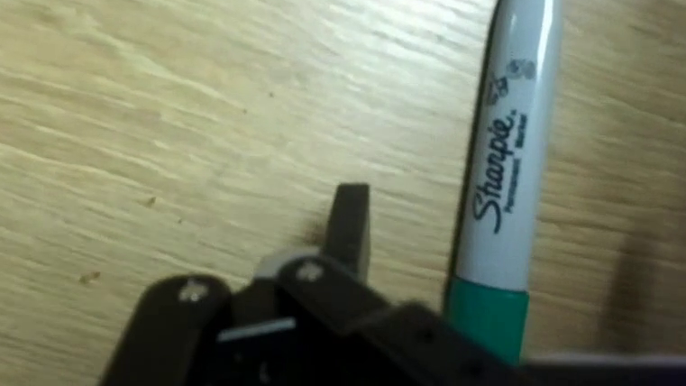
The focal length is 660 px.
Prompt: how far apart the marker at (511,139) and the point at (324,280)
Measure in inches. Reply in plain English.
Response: Straight-line distance, the marker at (511,139) to the point at (324,280): 3.3 inches.

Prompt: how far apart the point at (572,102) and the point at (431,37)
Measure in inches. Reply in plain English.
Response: Straight-line distance, the point at (572,102) to the point at (431,37): 1.8 inches.

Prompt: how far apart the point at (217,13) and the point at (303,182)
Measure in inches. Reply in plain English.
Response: Straight-line distance, the point at (217,13) to the point at (303,182): 2.1 inches.

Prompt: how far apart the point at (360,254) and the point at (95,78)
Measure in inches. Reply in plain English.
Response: Straight-line distance, the point at (360,254) to the point at (95,78): 4.0 inches.

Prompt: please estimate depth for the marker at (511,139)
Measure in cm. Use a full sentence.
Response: From the viewpoint of this photo, the marker at (511,139) is 17.5 centimetres away.

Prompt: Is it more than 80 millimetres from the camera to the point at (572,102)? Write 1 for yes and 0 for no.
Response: 1

